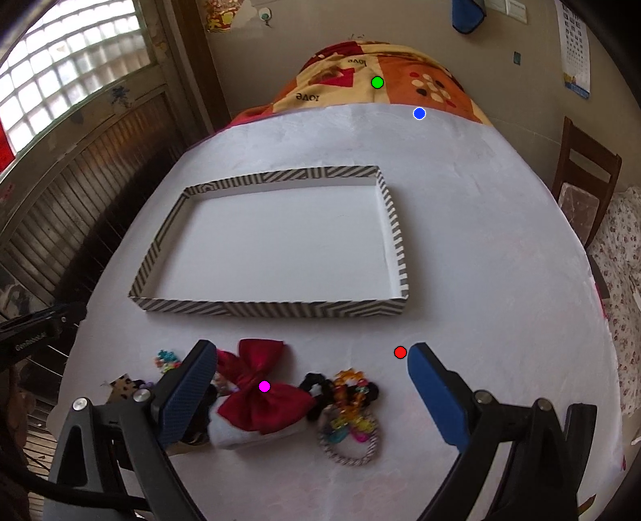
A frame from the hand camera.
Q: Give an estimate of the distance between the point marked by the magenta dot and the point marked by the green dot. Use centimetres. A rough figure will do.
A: About 64cm.
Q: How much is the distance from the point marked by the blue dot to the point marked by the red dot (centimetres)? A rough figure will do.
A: About 46cm.
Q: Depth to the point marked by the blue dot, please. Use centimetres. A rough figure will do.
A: About 42cm.
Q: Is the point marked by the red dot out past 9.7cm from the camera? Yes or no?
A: Yes.
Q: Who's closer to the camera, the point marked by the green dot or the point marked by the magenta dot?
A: The point marked by the magenta dot.
